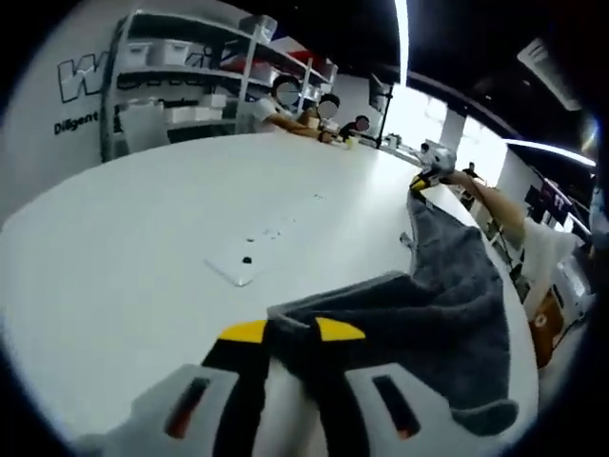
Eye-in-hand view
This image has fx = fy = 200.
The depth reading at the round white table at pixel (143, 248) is 18 cm.
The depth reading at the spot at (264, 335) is 10 cm.
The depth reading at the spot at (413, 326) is 14 cm.
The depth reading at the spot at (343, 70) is 465 cm.
